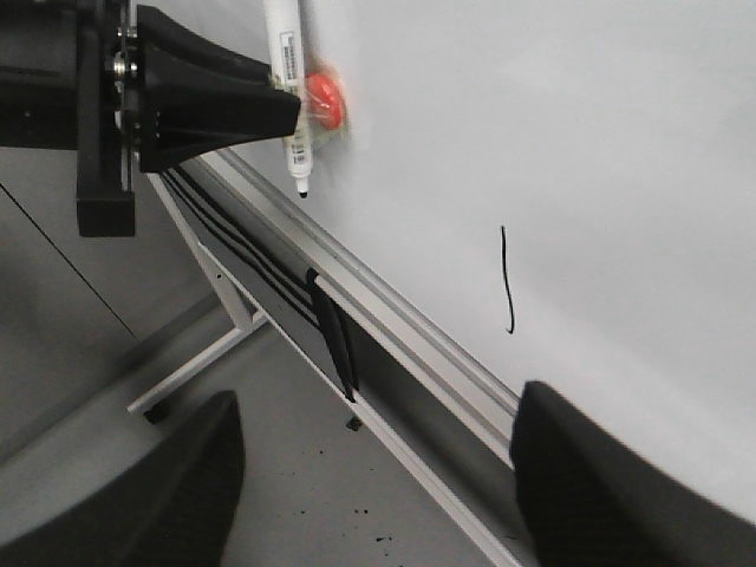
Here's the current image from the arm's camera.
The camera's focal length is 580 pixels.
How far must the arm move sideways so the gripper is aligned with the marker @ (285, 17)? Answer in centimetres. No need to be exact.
4 centimetres to the left.
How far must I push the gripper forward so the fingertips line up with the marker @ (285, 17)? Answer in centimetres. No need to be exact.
17 centimetres.
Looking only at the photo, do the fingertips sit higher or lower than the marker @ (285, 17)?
Lower.
